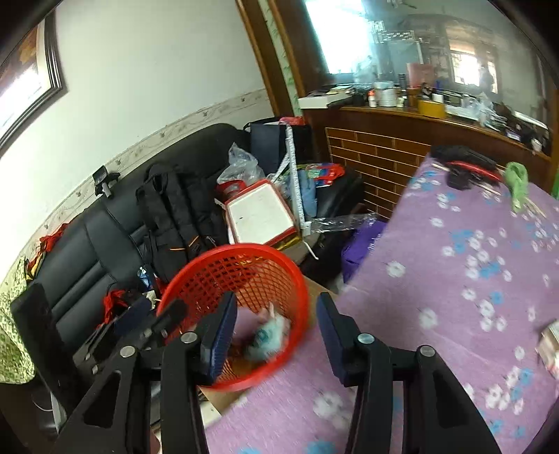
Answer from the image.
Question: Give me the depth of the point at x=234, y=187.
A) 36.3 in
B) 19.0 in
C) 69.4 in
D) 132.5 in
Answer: A) 36.3 in

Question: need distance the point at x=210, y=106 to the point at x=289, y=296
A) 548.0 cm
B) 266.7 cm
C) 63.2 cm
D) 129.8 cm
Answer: D) 129.8 cm

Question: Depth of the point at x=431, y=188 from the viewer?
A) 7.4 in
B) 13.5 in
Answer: B) 13.5 in

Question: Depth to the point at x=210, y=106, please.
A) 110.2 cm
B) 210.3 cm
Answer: A) 110.2 cm

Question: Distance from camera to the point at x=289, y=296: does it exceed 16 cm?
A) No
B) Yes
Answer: B) Yes

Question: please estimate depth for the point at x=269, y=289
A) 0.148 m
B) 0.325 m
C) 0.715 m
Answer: B) 0.325 m

